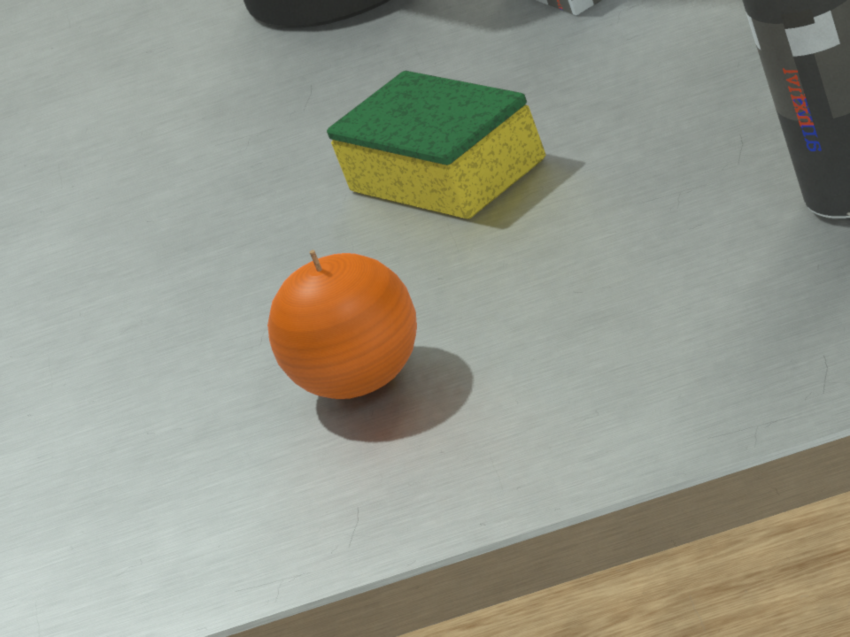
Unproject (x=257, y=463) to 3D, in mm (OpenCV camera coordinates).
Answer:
(-76, 65, 1371)

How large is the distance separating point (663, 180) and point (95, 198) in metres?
0.347

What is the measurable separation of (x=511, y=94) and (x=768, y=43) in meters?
0.201

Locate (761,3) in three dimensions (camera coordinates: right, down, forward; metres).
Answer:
(0.146, -0.137, 1.324)

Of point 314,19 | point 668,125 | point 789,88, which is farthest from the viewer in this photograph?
point 314,19

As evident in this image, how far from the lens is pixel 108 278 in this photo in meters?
1.567

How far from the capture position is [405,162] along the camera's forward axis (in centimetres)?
150.1

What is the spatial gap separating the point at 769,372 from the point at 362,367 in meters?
0.185

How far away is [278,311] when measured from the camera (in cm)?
136.8

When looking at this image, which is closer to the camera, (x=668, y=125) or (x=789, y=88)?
(x=789, y=88)

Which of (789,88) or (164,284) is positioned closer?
(789,88)

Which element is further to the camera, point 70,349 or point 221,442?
point 70,349

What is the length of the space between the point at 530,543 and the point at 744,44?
15.50 inches

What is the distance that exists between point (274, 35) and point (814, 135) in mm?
480

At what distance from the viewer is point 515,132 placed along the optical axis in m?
1.501

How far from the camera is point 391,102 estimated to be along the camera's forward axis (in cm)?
154.0

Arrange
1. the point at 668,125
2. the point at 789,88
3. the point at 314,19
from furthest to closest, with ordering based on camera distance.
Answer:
the point at 314,19
the point at 668,125
the point at 789,88

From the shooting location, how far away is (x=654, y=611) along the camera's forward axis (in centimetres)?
255.4

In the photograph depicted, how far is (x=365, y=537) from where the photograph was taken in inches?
50.93

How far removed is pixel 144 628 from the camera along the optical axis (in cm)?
129.1

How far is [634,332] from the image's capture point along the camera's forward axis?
1.359m

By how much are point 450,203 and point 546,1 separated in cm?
21.2

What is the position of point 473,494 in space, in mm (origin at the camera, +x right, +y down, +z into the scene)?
(21, 75, 1294)
